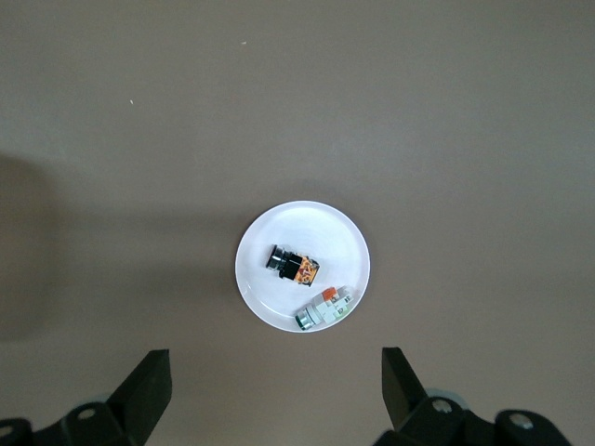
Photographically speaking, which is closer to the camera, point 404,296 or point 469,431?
point 469,431

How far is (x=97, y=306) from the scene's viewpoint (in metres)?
0.499

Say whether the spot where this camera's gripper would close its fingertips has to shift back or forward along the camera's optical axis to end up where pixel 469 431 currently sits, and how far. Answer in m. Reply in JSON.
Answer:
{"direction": "back", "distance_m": 0.066}

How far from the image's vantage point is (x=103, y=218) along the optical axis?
1.593ft

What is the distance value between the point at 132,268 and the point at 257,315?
0.186 metres

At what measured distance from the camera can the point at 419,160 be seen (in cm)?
49.6

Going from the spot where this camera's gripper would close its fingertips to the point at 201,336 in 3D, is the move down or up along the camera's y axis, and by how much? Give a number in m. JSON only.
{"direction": "down", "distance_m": 0.101}

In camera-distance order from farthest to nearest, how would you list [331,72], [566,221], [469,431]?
[566,221]
[331,72]
[469,431]

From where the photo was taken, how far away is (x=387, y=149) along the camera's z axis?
0.492m

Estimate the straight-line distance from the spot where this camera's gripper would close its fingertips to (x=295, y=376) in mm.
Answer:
396

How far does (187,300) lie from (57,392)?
0.232m

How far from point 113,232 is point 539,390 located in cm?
66.8

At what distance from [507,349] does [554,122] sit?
336mm

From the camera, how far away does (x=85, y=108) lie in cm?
46.8

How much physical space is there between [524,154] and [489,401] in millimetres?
372

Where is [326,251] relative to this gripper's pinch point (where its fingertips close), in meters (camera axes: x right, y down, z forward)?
(0.049, -0.022, 0.337)

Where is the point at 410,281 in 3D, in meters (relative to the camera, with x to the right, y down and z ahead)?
(0.159, 0.081, 0.515)

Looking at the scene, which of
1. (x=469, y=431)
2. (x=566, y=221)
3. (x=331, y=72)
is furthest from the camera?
(x=566, y=221)

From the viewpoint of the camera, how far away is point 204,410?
52.4 centimetres

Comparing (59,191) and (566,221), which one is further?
(566,221)

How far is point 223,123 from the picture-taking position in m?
0.478

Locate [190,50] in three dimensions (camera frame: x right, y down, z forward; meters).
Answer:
(-0.143, -0.227, 0.465)

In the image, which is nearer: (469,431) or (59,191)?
(469,431)

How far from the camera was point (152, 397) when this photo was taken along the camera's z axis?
13.2 cm

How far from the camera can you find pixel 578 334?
0.536 meters

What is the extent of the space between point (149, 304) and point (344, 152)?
1.127 feet

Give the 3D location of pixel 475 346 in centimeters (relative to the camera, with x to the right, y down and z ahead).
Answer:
(26.2, 18.1, 53.1)
